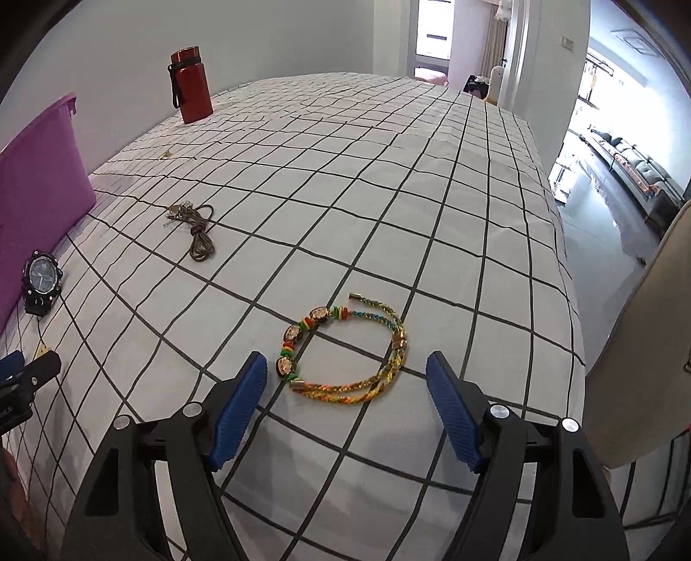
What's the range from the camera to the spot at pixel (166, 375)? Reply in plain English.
The camera is separated from the spot at pixel (166, 375) by 11.6 cm.
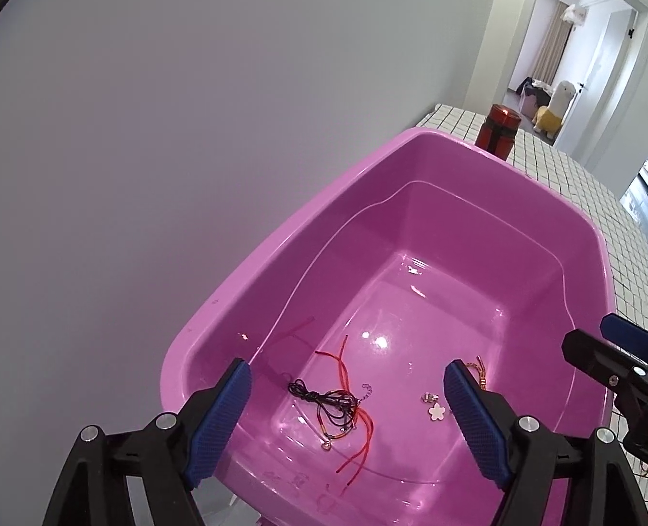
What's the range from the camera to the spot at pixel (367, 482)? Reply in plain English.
The camera is separated from the spot at pixel (367, 482) by 23.1 cm.
